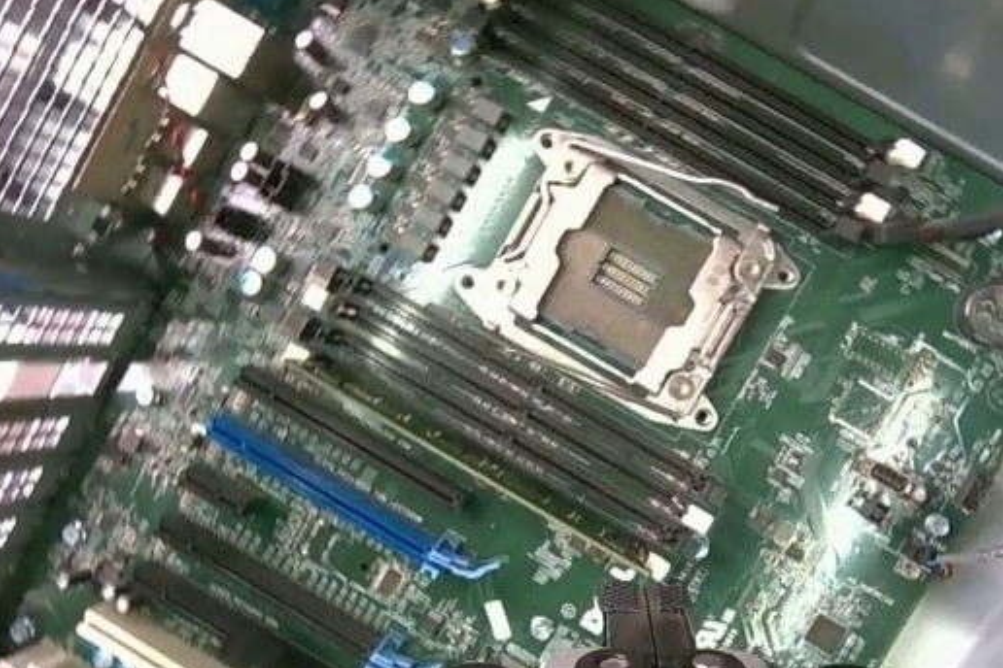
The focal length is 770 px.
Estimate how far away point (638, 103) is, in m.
0.264
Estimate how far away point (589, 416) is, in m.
0.263
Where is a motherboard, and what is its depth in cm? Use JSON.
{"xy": [539, 319], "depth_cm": 26.5}
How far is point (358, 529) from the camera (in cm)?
27.4
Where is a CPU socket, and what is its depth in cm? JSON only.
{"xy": [626, 278], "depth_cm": 26.5}
